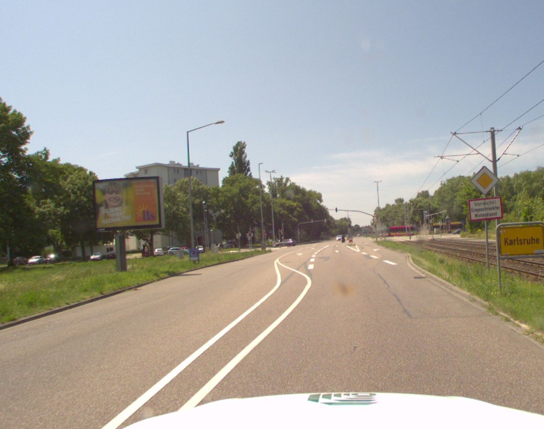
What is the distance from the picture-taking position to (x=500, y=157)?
2277cm

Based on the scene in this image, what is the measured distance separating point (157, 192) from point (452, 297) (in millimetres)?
18611

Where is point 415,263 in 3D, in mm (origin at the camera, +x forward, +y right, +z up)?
(18400, 6687, -2221)

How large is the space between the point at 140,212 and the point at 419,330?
1989 centimetres

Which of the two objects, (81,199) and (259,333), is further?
(81,199)

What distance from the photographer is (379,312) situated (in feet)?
25.9

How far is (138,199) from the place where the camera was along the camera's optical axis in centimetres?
2453

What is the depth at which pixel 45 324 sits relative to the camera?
974 cm

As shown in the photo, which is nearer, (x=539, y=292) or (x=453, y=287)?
(x=539, y=292)

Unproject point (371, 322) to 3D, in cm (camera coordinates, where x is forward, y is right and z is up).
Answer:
(692, 174, -184)

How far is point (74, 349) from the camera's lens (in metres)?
6.64

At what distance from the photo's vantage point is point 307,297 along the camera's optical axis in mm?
10539

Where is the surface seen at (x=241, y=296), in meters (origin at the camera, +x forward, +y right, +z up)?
(11.81, -0.73, -2.25)

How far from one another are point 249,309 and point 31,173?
2232 inches

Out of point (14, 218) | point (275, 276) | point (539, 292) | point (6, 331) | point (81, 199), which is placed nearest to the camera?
point (539, 292)

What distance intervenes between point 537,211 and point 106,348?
160ft

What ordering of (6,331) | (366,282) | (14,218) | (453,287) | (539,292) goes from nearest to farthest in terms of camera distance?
(539,292)
(6,331)
(453,287)
(366,282)
(14,218)

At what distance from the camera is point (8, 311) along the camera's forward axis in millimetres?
10773

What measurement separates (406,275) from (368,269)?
3.40 metres

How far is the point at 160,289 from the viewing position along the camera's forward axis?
15963 mm

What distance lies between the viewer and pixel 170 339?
6652mm

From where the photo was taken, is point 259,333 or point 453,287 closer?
point 259,333

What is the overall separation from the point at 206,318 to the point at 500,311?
18.3 ft
